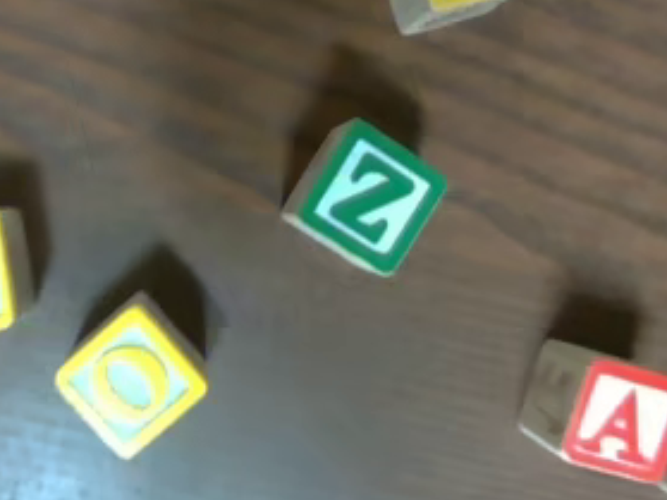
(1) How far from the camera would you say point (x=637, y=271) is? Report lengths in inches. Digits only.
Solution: 9.8
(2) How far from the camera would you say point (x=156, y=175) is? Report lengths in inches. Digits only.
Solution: 8.7
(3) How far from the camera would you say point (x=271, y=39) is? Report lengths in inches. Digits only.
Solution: 8.8
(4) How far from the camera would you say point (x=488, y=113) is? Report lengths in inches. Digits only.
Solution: 9.4
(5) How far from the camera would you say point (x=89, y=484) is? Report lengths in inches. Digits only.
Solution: 8.7
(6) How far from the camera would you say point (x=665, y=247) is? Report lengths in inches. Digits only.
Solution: 9.9
